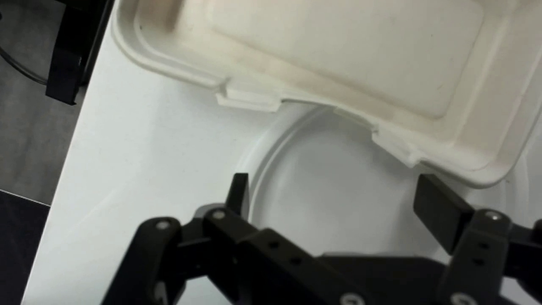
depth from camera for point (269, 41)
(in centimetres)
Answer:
19.8
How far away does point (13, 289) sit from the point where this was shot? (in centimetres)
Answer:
114.2
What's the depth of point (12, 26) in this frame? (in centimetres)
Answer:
92.6
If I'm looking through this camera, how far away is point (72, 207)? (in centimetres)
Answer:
21.6
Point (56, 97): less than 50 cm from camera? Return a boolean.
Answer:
False
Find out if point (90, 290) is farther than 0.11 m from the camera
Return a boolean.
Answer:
True
